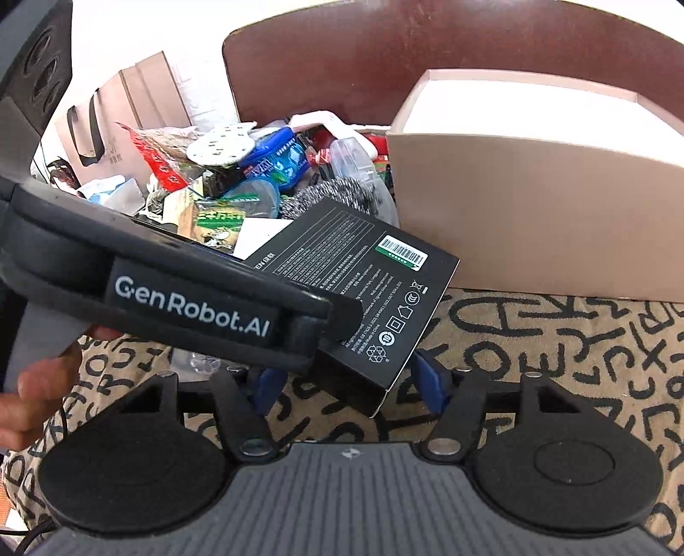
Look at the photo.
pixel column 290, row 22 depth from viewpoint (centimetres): 35.1
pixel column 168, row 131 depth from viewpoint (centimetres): 32.4
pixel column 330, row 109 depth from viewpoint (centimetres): 43.3
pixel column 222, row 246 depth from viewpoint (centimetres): 27.4
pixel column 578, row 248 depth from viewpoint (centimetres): 15.0
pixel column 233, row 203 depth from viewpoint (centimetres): 31.0
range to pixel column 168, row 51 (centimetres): 42.6
